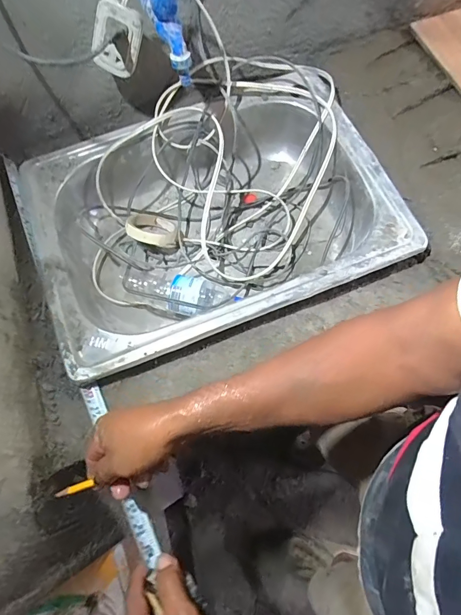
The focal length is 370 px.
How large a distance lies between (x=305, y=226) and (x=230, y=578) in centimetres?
116.5

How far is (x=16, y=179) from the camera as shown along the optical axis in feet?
1.947

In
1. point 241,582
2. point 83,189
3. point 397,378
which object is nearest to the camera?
point 397,378

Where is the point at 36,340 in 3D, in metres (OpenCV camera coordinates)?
(-0.268, 0.046, 0.513)

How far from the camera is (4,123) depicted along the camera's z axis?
0.598 metres

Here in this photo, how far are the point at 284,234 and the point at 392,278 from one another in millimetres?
207

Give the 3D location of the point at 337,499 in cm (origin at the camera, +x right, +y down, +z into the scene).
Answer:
(35.4, 63.7, 123.0)

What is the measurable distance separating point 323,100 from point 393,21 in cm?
27.7

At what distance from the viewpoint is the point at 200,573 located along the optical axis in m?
1.207

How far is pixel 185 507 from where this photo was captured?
4.149ft

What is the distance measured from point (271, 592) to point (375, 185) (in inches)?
50.30

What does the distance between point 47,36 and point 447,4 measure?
2.528 feet

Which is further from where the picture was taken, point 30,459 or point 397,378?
point 30,459

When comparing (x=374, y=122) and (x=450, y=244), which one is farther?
(x=374, y=122)

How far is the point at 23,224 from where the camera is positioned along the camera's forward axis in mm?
568

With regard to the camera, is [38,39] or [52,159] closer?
[38,39]

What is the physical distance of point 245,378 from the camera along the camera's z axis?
0.363 meters

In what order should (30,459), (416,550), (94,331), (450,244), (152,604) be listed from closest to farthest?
(416,550)
(152,604)
(30,459)
(94,331)
(450,244)

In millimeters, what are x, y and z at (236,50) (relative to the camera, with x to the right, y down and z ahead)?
(11, -449, 644)

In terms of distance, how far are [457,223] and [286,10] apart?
0.456 metres

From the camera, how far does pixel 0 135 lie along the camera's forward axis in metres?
0.612

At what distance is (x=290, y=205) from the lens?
0.708 m

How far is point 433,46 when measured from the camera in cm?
72.6
